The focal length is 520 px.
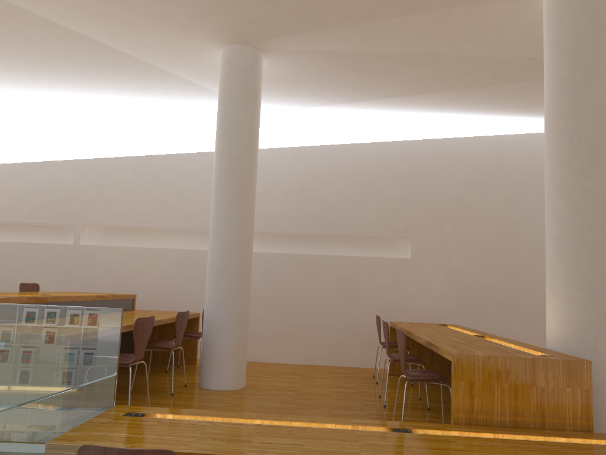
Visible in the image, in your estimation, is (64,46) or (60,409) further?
(64,46)

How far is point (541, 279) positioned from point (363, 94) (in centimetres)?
319

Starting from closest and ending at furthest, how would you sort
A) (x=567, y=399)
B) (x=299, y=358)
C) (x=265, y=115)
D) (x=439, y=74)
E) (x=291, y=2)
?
(x=567, y=399), (x=291, y=2), (x=439, y=74), (x=299, y=358), (x=265, y=115)

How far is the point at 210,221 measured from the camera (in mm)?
5013

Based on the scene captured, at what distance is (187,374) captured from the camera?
5449 millimetres

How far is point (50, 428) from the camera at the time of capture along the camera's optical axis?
240 centimetres

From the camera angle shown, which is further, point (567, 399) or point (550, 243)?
point (550, 243)

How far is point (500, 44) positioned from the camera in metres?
4.73

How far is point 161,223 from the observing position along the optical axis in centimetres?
687

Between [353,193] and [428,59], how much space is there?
83.5 inches

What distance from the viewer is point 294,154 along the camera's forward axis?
22.6 feet

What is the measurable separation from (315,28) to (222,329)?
2.82 meters

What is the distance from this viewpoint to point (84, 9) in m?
4.76

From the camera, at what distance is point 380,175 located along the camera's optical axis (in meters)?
6.80

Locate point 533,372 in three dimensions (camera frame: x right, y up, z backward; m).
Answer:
(1.28, -0.81, -2.92)

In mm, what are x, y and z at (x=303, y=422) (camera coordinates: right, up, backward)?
(5, -1038, -2793)

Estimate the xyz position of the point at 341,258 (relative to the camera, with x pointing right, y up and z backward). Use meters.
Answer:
(0.49, -0.40, -6.70)

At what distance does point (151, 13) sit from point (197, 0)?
0.56 metres

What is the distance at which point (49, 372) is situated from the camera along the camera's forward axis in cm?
301

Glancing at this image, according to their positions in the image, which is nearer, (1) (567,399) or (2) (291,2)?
(1) (567,399)

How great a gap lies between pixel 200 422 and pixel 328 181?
4515mm

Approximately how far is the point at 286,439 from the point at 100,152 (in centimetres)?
577

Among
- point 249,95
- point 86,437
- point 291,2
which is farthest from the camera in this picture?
point 249,95
